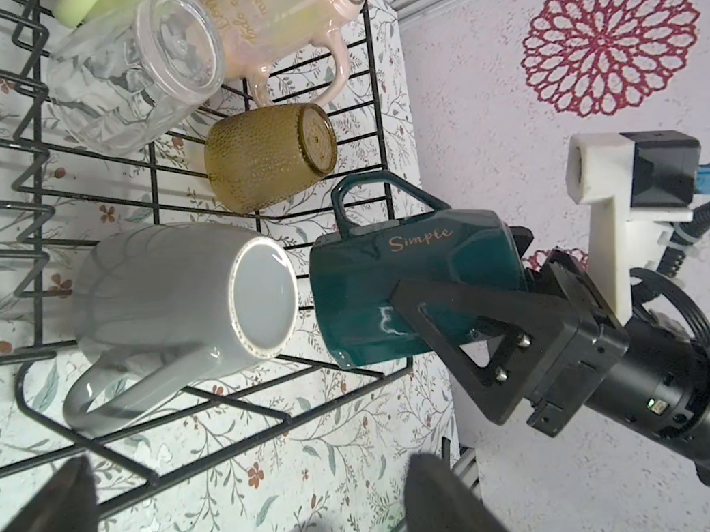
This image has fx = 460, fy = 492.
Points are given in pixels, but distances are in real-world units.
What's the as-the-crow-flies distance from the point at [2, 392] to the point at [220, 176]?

about 19.4cm

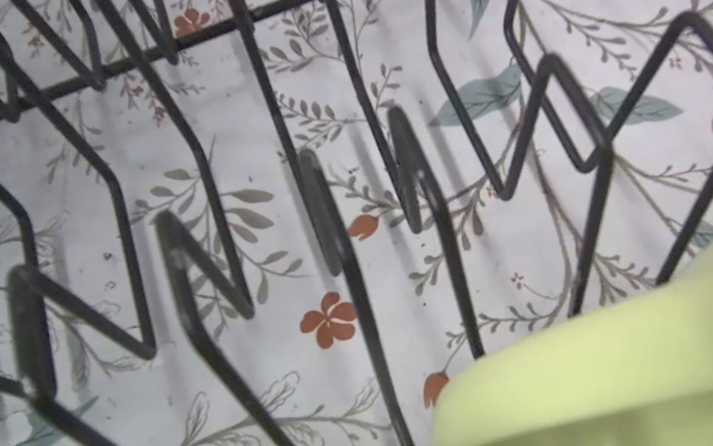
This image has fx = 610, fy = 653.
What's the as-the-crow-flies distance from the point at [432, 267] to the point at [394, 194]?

about 2.8cm

